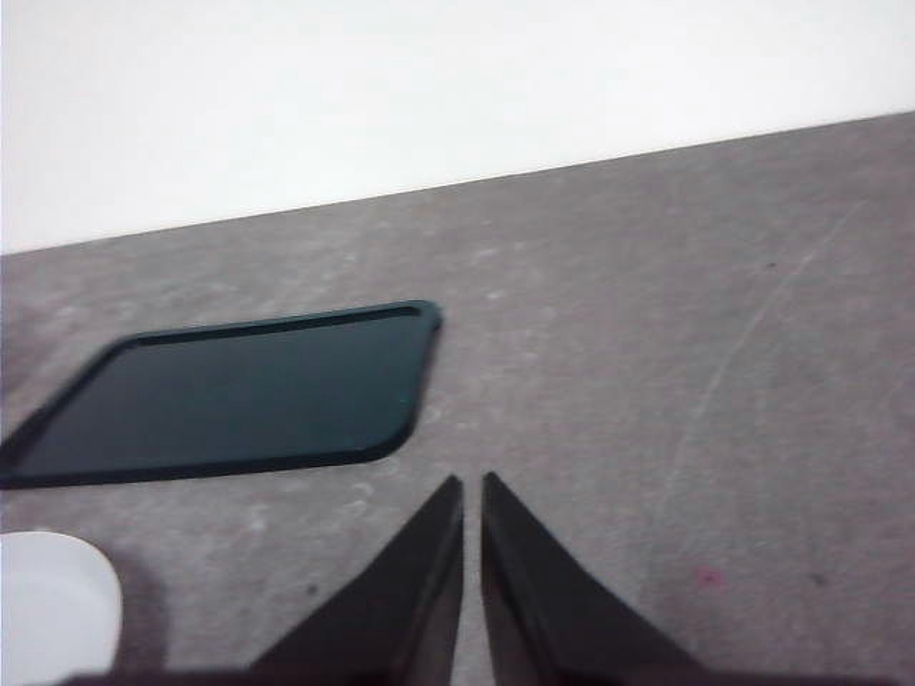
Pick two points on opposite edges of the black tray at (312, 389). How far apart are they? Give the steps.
Real span ≈ 26.6 cm
Opposite edges: (22, 425), (422, 377)
Span in pixels = √((422 − 22)² + (425 − 377)²) = 403 px
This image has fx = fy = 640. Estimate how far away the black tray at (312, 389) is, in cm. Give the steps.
Depth = focal length × real span ÷ span in pixels = 640 × 26.6 ÷ 403 = 42.2 cm
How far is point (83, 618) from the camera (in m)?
0.27
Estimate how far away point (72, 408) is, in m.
0.43
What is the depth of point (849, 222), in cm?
45.9
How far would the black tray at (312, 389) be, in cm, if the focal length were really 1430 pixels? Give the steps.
Depth = focal length × real span ÷ span in pixels = 1430 × 26.6 ÷ 403 = 94.4 cm
